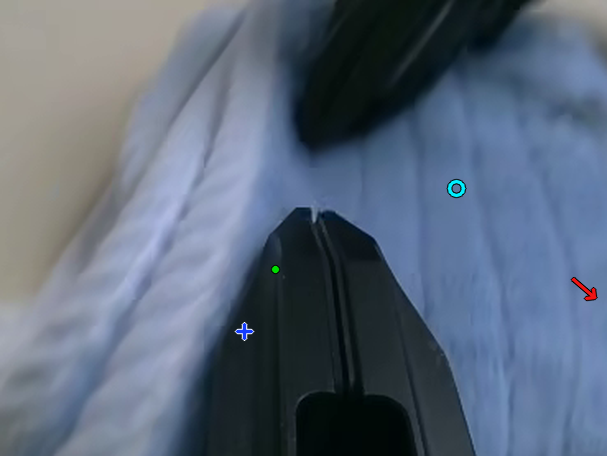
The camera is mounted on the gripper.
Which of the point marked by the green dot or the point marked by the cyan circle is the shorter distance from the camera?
point marked by the green dot
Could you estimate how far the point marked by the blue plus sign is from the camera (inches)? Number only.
4.0
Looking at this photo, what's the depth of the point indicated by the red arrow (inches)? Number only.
6.1
